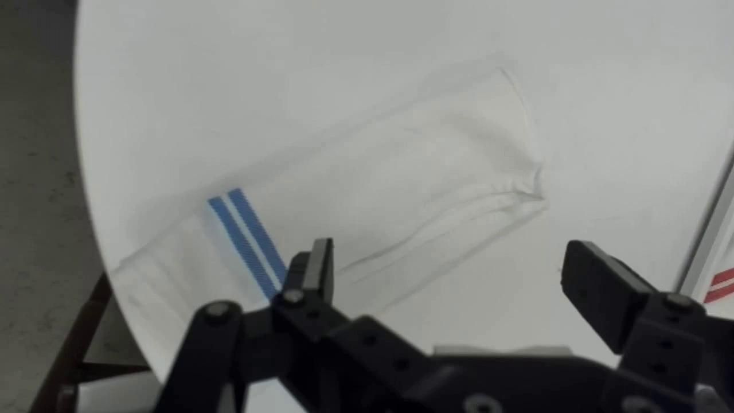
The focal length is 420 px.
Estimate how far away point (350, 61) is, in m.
0.316
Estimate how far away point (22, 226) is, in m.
0.925
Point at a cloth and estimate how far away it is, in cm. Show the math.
Position in the image: (414, 187)
Edges: (131, 329), (532, 133)
Size in pixels = √((532 - 131)² + (329 - 133)²) = 446 px
Actual size ≈ 36.6 cm
Distance from the camera = focal length · actual size / size in pixels = 420 · 36.6 / 446 = 34.5 cm
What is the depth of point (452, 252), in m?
0.385
